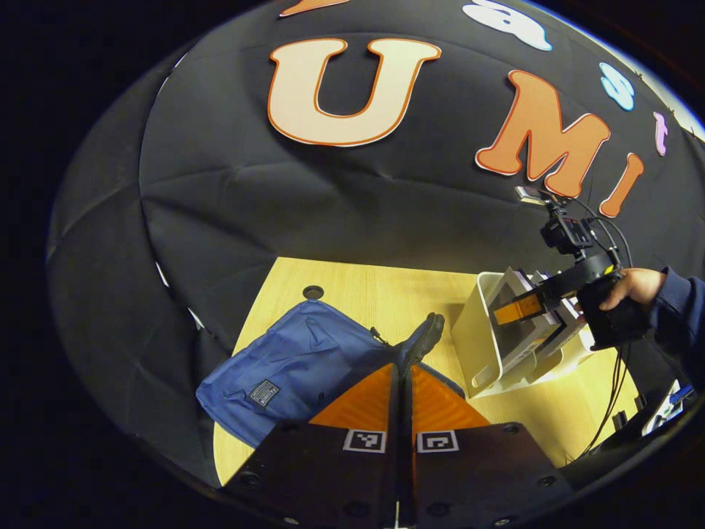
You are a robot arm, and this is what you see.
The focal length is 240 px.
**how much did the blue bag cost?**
Can't tell the bag's price from a photo.

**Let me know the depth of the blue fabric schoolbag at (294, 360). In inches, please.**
12.9 inches

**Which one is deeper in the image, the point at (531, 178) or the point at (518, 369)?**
the point at (531, 178)

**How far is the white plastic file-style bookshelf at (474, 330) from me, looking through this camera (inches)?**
16.2 inches

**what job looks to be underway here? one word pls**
Packing

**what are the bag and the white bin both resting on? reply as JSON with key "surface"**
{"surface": "light wooden table"}

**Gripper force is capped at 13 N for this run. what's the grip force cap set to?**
13 N

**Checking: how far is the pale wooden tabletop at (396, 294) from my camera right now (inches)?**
24.5 inches

